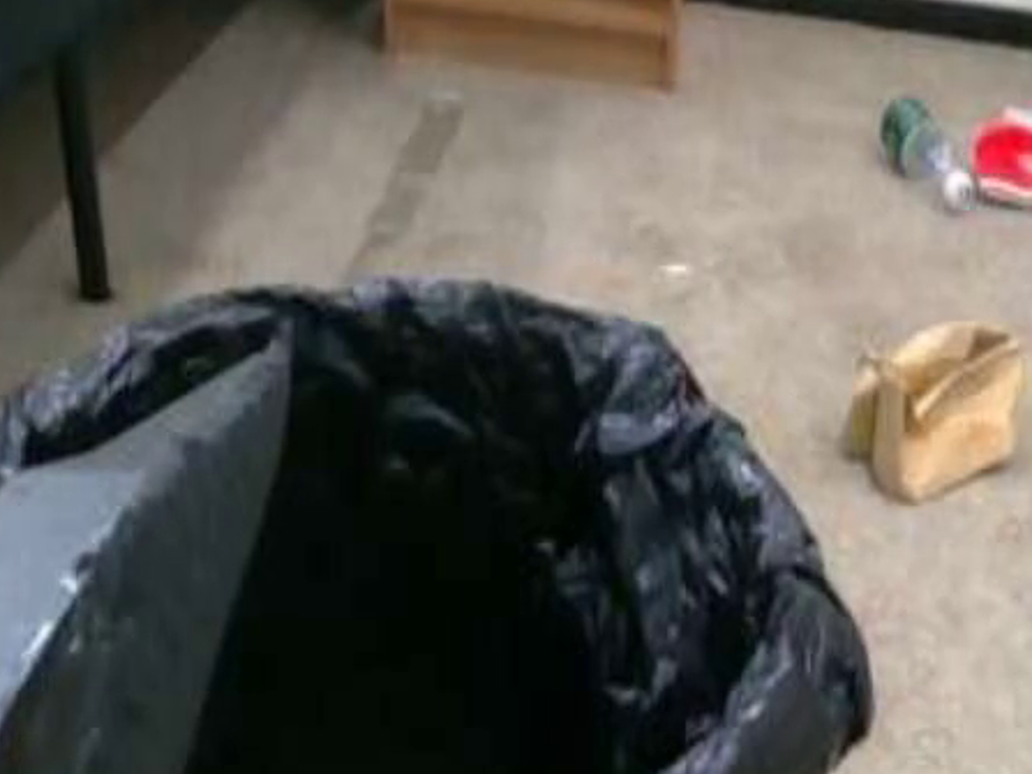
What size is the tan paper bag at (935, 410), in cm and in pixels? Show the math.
Physical size ≈ 16.8 cm
Edge pixels: (846, 450), (1025, 370)
Apparent size = √((1025 − 846)² + (450 − 370)²) = 196 px
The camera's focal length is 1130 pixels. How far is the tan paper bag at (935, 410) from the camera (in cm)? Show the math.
Distance = focal length × physical size / apparent size = 1130 × 16.8 / 196 = 96.9 cm
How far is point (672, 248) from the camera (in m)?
1.163
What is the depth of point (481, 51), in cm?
152.9
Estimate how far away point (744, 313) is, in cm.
107.8
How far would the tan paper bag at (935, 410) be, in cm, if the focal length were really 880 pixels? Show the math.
Distance = focal length × physical size / apparent size = 880 × 16.8 / 196 = 75.4 cm
